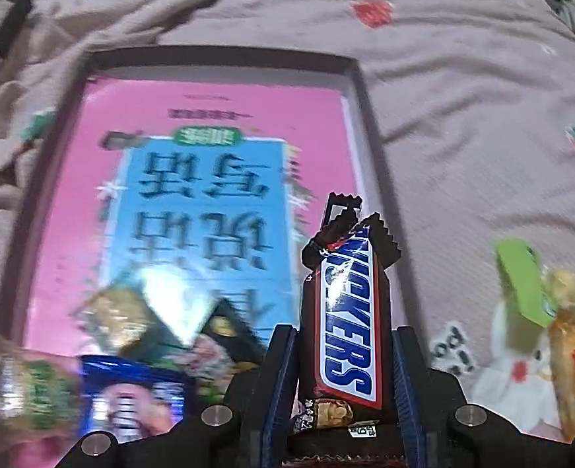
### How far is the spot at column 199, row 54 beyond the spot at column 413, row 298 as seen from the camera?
9.0 cm

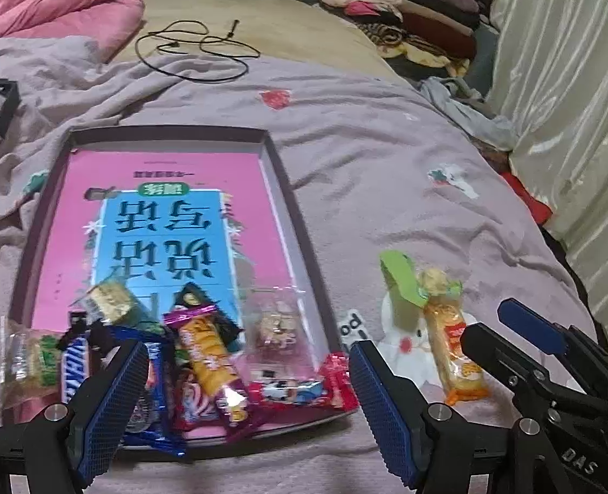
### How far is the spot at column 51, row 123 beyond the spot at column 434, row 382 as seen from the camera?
5.4 cm

